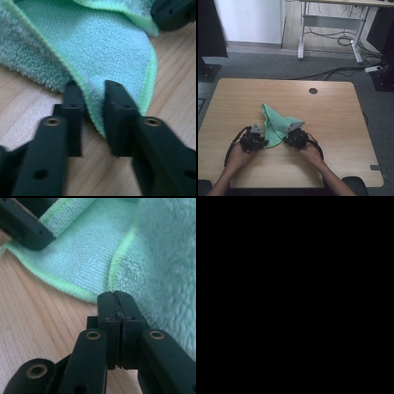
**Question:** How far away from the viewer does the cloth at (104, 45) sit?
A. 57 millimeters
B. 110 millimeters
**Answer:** B

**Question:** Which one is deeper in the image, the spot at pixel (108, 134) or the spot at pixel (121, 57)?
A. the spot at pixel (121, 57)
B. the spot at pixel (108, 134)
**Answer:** A

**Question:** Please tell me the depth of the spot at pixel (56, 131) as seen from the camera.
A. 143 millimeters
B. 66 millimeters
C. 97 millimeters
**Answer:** B

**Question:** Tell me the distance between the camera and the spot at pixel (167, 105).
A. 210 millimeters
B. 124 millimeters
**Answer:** B

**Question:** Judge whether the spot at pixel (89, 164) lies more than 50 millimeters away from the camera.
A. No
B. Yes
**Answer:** B

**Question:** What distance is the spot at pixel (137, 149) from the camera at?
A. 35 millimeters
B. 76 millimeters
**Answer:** B

